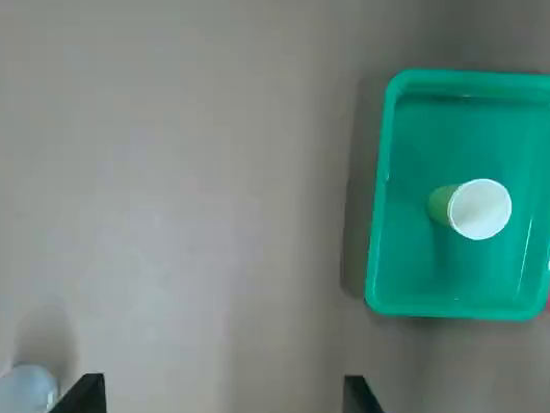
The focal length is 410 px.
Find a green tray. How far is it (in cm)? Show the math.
Pixel: (457, 127)
Edges: (461, 316), (486, 73)
Size in the image = sqrt((486 - 461)**2 + (316 - 73)**2) = 244 px
Physical size ~ 32.7 cm
Depth = focal length * physical size / size in the image = 410 * 32.7 / 244 = 54.9 cm
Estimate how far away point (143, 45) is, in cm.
54.2
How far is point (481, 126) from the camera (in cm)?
55.2
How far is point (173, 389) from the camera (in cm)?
63.4
